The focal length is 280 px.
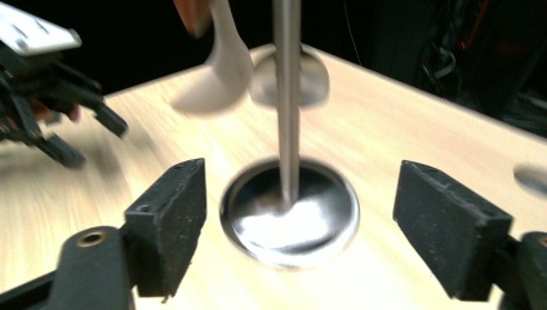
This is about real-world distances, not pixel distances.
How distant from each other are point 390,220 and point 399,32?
1294 mm

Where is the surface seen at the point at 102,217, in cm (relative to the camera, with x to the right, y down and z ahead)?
(-18.2, 6.7, 29.7)

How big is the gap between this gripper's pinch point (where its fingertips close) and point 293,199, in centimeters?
18.5

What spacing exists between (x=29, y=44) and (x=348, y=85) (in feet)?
1.414

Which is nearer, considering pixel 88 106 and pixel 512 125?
pixel 88 106

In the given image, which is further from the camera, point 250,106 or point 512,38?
point 512,38

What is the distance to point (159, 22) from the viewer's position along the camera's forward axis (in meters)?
1.056

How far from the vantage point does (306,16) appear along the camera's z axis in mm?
1431

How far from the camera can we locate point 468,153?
0.349 meters

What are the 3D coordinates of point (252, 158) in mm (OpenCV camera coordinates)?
(-27, 4, 358)

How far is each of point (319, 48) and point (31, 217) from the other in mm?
1531

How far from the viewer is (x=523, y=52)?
1129 millimetres

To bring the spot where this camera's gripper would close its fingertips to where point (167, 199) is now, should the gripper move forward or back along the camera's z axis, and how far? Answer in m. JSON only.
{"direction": "back", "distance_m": 0.044}

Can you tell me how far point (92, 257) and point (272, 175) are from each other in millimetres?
271

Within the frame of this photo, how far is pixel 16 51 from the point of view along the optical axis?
26.7 centimetres

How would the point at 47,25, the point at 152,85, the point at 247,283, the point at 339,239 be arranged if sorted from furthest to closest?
the point at 152,85 > the point at 47,25 > the point at 339,239 > the point at 247,283

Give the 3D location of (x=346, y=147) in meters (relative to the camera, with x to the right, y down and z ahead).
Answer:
(0.096, -0.009, 0.368)

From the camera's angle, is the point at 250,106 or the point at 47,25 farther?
the point at 250,106

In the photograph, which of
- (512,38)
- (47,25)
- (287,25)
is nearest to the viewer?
(287,25)

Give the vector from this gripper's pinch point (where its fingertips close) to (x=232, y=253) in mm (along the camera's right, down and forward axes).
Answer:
(-46, 86, 149)

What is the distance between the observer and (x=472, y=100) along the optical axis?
1.611m

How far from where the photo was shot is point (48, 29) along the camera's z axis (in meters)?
0.294

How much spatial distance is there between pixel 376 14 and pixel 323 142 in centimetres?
124.5

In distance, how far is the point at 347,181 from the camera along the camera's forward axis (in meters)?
0.315

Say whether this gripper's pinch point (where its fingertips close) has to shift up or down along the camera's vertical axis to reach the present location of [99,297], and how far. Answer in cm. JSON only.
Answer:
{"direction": "down", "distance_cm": 1.7}

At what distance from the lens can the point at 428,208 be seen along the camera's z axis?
0.080 m

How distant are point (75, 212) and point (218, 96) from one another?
21.7 centimetres
